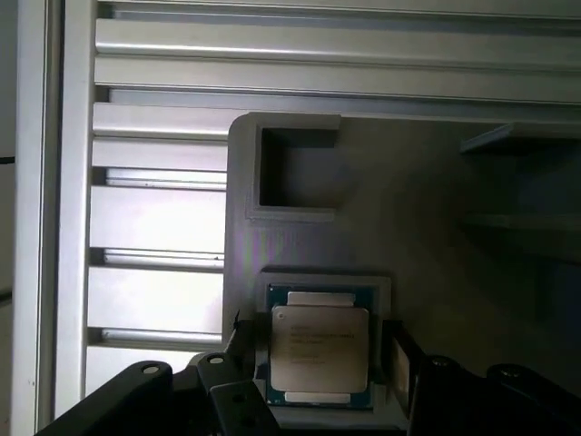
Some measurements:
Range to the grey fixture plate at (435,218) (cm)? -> 16.4
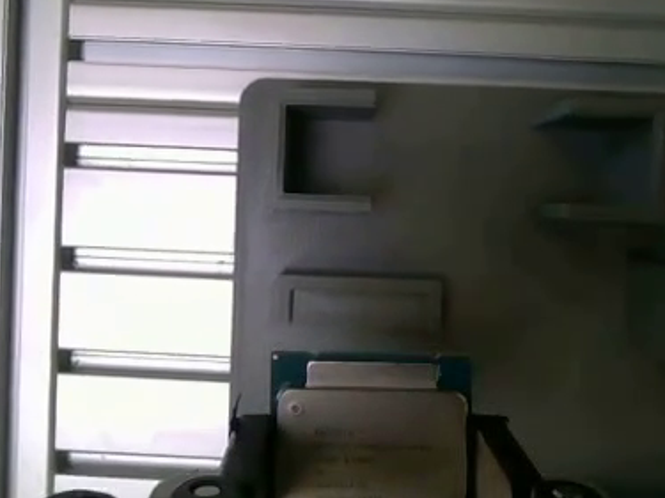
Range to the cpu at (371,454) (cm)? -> 15.6
